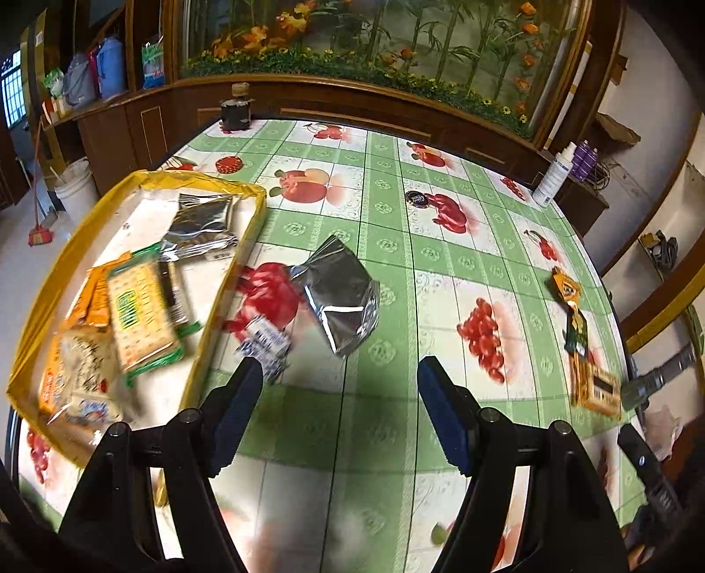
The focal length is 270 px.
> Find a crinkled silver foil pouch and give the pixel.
(340,292)
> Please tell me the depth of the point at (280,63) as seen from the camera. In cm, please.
83.6 cm
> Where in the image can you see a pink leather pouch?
not visible
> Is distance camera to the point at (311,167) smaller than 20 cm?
no
